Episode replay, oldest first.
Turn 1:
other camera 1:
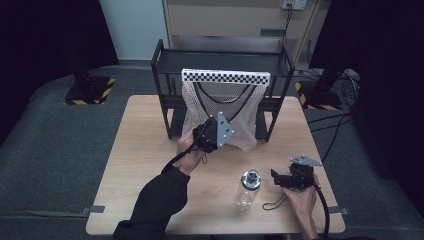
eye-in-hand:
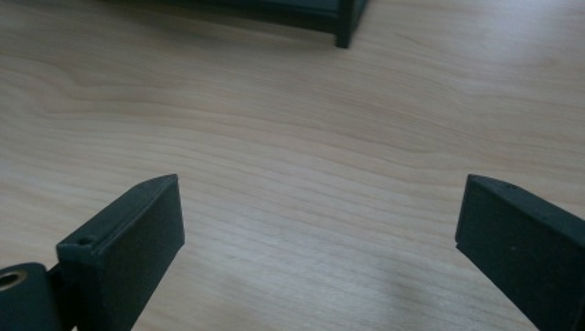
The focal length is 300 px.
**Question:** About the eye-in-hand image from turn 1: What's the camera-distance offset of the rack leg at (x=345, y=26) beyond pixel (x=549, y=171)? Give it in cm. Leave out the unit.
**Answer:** 4.5

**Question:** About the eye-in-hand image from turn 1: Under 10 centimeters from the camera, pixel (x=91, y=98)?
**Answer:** nope

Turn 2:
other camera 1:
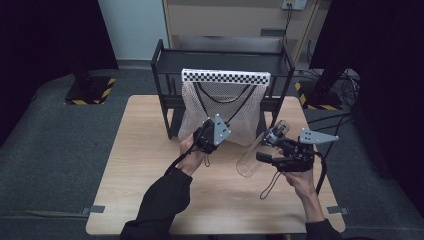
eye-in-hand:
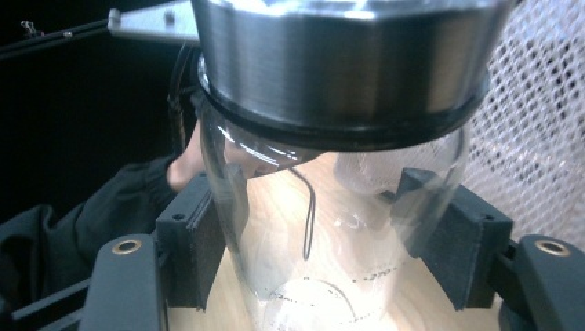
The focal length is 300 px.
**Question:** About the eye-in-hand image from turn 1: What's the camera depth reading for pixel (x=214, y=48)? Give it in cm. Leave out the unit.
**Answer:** 20.7

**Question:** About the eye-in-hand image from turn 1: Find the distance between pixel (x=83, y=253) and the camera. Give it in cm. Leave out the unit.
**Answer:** 5.4

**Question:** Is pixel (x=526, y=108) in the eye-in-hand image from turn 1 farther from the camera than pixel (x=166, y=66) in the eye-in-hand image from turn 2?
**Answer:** nope

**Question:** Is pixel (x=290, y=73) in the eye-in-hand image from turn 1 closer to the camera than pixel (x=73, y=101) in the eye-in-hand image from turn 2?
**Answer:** yep

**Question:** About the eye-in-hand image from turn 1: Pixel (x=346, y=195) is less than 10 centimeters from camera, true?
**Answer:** nope

